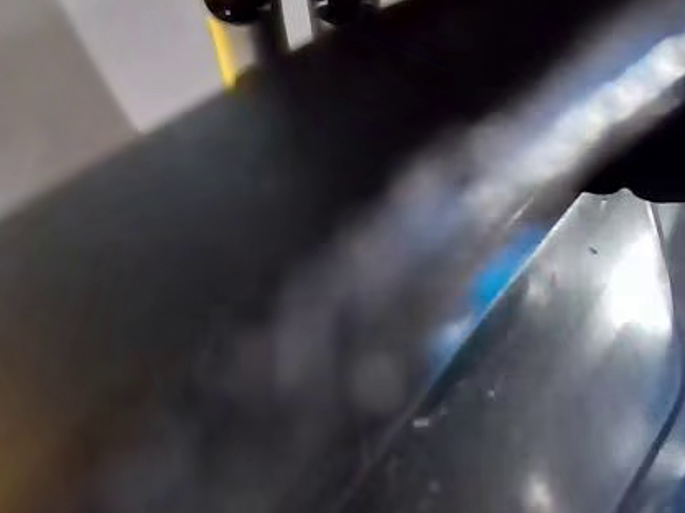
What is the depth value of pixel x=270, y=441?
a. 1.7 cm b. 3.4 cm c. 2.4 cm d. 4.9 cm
d
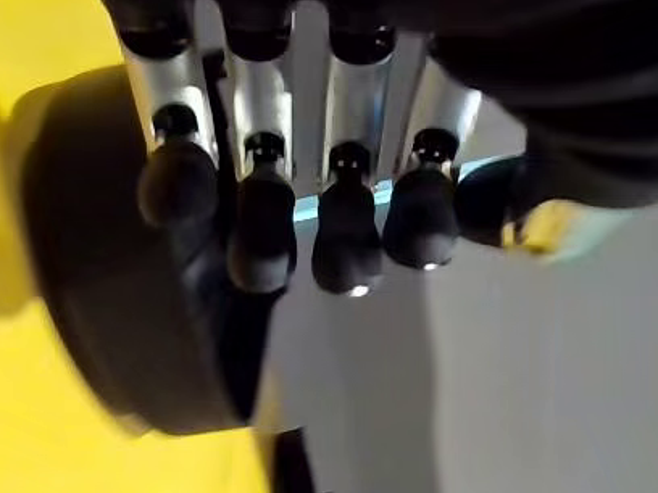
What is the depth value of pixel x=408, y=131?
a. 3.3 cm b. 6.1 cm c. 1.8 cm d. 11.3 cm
d
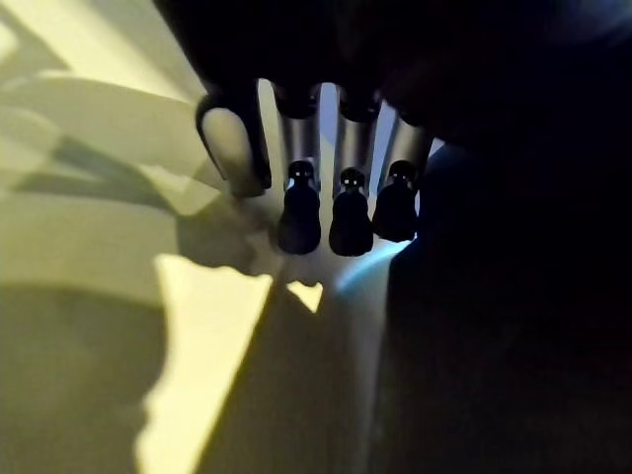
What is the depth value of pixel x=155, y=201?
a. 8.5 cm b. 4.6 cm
a
